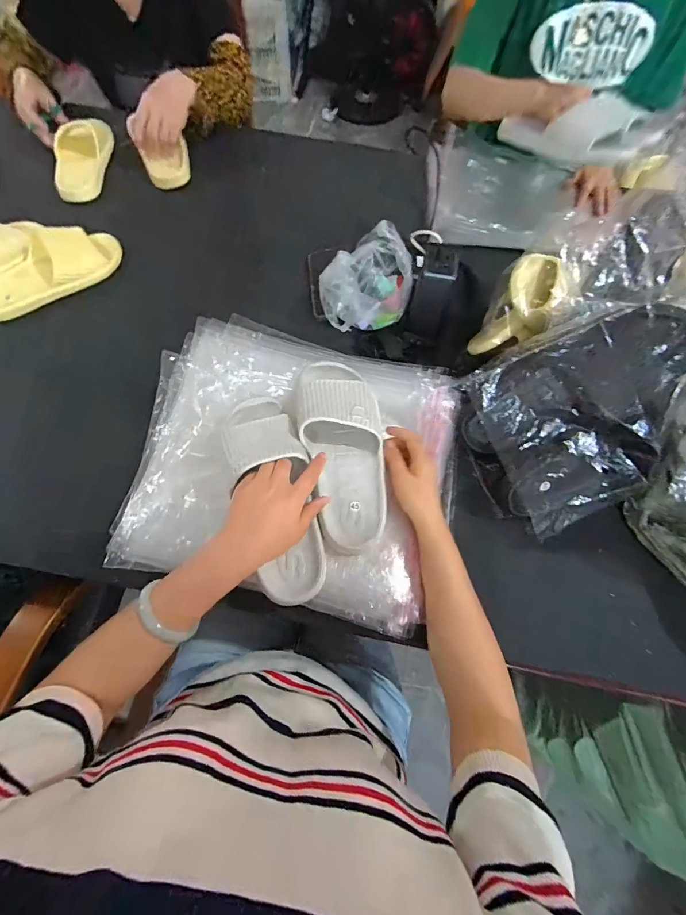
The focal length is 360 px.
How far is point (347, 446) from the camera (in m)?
0.450
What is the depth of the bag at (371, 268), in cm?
59.2
